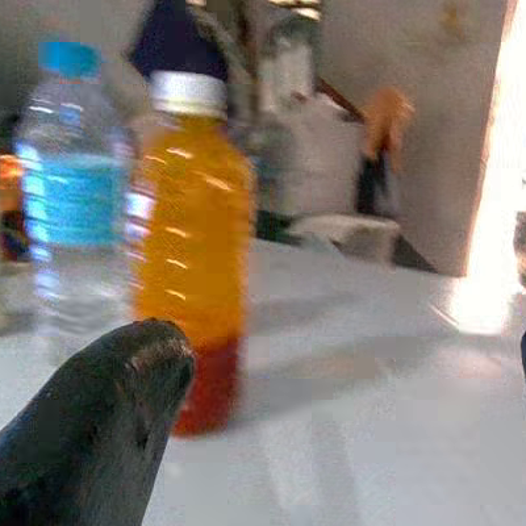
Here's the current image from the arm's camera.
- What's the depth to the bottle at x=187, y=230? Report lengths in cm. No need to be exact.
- 26 cm.
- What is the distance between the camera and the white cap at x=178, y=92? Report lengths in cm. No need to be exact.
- 25 cm.
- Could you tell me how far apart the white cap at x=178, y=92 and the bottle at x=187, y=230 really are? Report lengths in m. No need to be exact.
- 0.07 m.
